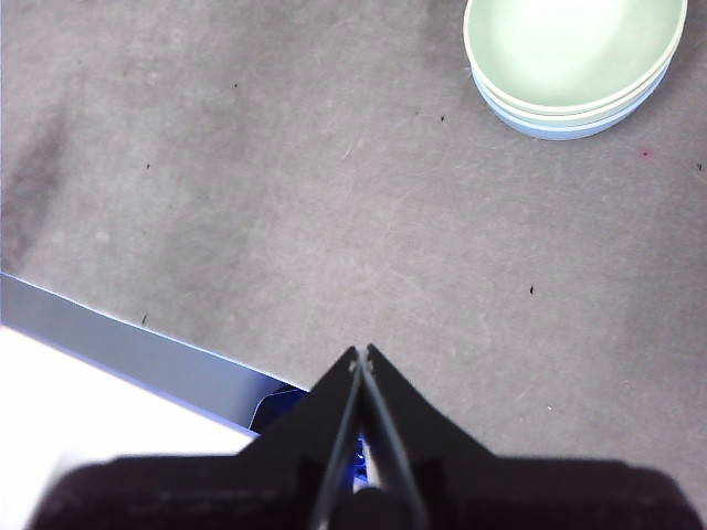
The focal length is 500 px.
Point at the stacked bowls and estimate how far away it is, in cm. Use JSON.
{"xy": [574, 61], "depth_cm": 39.0}
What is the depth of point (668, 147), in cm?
37.0
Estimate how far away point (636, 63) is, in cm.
35.1
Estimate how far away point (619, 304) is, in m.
0.356
